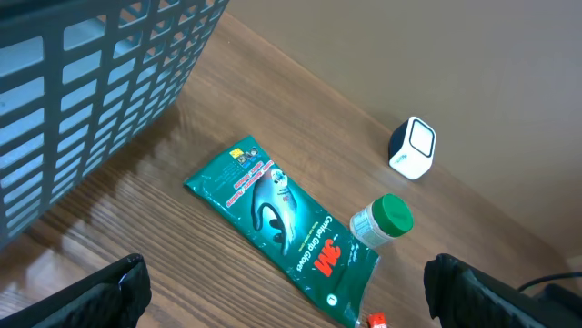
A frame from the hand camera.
Splitting the photo down the middle, which half would be wrong to throw away if the grey grid is needed, right or left? Answer: left
Which is horizontally closer to the left edge of the image, the bottle seen at (x=383, y=221) or the grey grid? Answer: the grey grid
Were the two exactly the same model, which would appear bigger in this gripper's view, the bottle seen at (x=383, y=221) or the grey grid? Answer: the grey grid
If y coordinates were measured upward from the bottom edge of the photo, which of the grey grid or the bottle seen at (x=383, y=221) would have the larger y? Answer: the grey grid
